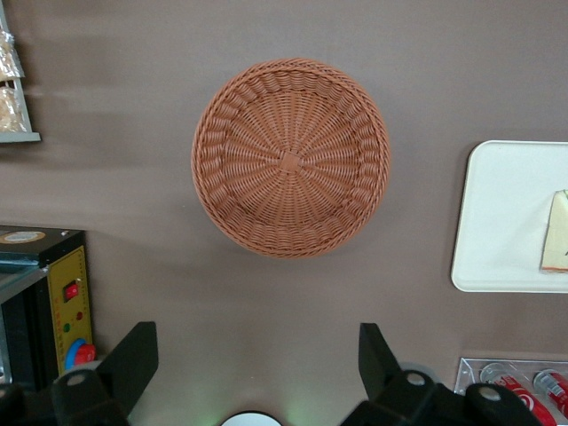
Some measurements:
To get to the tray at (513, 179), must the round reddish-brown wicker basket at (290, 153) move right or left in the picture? Right.
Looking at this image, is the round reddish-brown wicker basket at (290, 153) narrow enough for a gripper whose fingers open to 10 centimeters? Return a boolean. False
